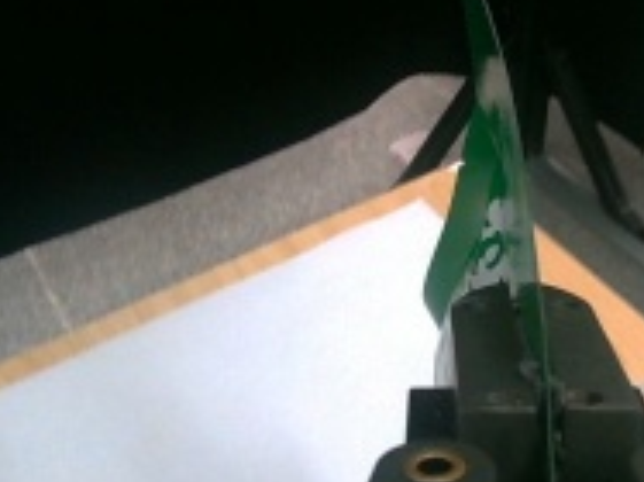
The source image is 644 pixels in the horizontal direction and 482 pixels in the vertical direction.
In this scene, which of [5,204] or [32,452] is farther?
[5,204]

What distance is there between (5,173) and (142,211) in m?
0.284

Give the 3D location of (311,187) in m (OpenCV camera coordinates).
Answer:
(-0.014, -0.109, 1.601)

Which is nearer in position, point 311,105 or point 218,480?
point 218,480

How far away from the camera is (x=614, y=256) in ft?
4.645

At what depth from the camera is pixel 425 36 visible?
168.2 centimetres

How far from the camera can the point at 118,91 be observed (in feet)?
4.547

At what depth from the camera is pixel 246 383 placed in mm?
468

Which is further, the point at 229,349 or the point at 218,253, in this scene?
the point at 218,253

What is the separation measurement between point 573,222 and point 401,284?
1.095 m

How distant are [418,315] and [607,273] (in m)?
1.014

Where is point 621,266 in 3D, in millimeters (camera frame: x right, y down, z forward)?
(585, 48, 1393)

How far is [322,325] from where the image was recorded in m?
0.496

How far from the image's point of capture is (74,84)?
1333 mm

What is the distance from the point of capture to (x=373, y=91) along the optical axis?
169.7 cm

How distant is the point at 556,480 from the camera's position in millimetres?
74

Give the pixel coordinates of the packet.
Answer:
[490, 215]

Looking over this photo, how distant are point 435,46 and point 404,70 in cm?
9.2
